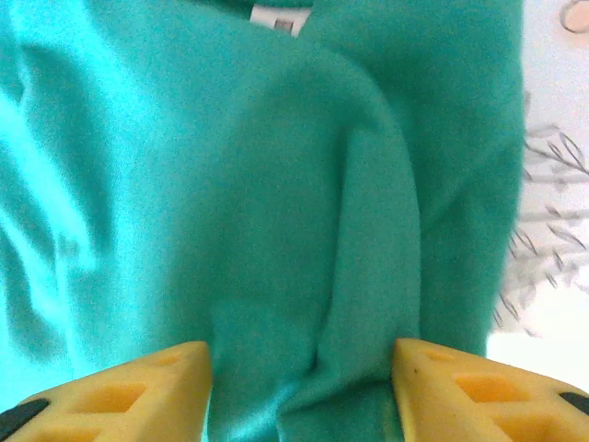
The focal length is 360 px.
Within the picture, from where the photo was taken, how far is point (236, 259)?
0.350 feet

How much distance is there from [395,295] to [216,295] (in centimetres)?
5.1

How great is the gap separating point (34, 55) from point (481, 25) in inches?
5.40

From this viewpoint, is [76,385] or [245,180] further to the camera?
[245,180]

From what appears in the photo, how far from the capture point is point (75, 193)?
117mm

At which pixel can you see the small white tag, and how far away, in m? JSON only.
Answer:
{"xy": [279, 17], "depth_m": 0.103}

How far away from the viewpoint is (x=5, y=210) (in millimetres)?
123

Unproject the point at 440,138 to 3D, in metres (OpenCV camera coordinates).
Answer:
(0.040, -0.023, 0.100)

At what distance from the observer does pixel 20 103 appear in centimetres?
11.8

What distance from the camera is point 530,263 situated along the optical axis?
95 millimetres

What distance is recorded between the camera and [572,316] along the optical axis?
0.095 metres

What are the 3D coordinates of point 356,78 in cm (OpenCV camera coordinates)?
(1.7, -4.0, 10.0)

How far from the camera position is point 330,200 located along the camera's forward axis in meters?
0.103

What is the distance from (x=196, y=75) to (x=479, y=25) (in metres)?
0.080

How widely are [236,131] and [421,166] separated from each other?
0.055 metres

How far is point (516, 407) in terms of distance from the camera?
5.9 cm

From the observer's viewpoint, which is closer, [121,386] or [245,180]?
[121,386]

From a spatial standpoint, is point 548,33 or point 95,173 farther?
point 95,173
